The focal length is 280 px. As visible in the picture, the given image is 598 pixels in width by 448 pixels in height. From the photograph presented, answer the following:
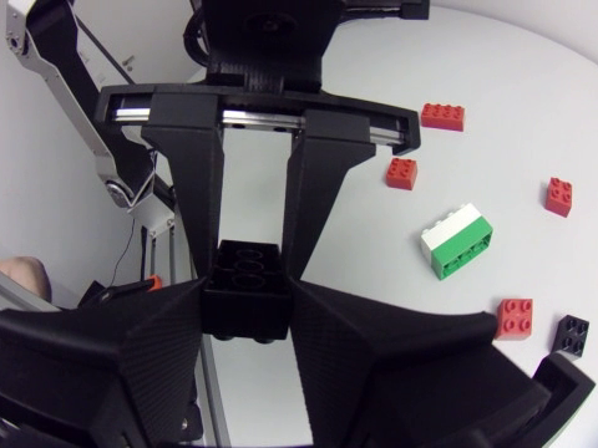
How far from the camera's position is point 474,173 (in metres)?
0.288

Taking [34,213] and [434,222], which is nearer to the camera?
[434,222]

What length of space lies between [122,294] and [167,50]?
2619 mm

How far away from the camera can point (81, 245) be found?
128.8 centimetres

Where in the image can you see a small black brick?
(571, 334)

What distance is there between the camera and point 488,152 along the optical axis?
0.959 feet

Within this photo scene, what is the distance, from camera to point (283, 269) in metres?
0.123

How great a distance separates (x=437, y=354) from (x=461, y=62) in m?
0.571

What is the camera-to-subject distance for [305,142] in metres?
0.107

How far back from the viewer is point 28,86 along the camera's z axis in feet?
3.614

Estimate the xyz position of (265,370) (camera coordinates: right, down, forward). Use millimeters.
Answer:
(-28, 148, 259)

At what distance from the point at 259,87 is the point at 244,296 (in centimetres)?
8.1

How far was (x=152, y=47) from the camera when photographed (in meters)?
1.984

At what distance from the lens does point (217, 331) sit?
9.9cm

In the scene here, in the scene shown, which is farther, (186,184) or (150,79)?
(150,79)

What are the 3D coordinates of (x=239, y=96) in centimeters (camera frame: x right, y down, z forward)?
(-2.3, -5.2, 10.6)

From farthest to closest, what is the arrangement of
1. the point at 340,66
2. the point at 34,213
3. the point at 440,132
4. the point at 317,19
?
the point at 34,213 → the point at 340,66 → the point at 440,132 → the point at 317,19

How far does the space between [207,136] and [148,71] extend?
2797 millimetres
